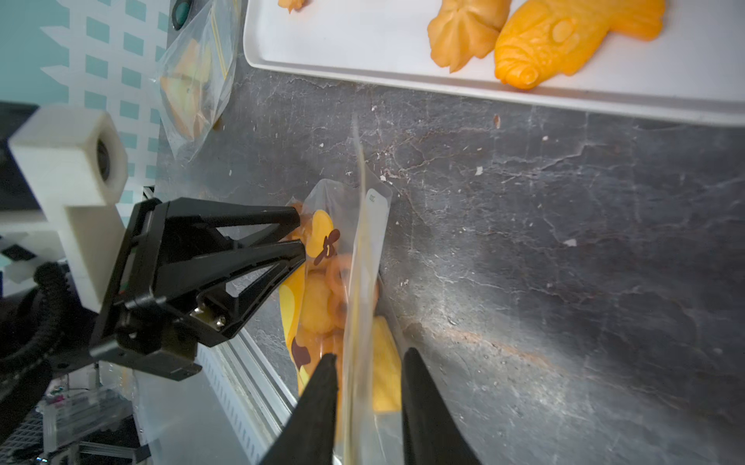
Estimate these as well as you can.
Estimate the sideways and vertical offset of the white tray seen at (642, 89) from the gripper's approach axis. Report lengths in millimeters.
In gripper coordinates, pointing the fingers straight at the white tray seen at (642, 89) calls for a shift of 110 mm right and 87 mm up.
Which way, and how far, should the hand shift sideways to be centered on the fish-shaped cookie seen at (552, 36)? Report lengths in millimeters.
78 mm right to line up with the fish-shaped cookie seen at (552, 36).
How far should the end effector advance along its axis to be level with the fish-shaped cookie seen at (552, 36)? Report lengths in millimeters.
Around 70 mm to go.
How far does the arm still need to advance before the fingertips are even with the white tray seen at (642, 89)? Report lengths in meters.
0.054 m more.
